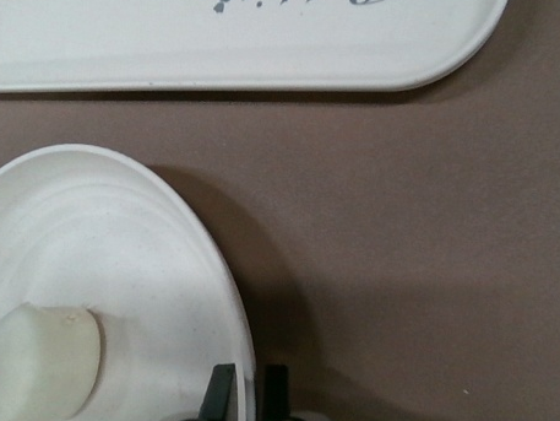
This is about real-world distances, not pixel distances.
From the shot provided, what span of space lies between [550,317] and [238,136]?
4.87 inches

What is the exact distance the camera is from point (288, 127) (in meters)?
0.179

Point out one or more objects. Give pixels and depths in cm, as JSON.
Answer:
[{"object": "tray", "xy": [191, 10], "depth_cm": 20.3}, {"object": "plate", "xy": [81, 290], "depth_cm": 20.4}]

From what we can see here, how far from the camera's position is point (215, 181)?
19.0 centimetres

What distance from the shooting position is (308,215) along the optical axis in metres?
0.172

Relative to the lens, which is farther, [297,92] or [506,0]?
[297,92]

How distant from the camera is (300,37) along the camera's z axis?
0.176 metres

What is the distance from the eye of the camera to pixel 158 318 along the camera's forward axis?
0.185 meters

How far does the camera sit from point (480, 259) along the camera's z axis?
145mm

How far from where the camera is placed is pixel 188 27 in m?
0.202

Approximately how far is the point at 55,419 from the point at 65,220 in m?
0.082

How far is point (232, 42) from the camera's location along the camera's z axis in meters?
0.191

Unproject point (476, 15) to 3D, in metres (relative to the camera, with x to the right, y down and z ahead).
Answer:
(0.061, -0.061, 0.149)

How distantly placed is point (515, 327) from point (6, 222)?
209mm

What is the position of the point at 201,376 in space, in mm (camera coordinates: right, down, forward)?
(-29, 61, 173)

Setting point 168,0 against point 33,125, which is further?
point 33,125

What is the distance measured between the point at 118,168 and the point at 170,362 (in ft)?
0.251

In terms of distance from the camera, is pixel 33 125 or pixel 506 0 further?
pixel 33 125
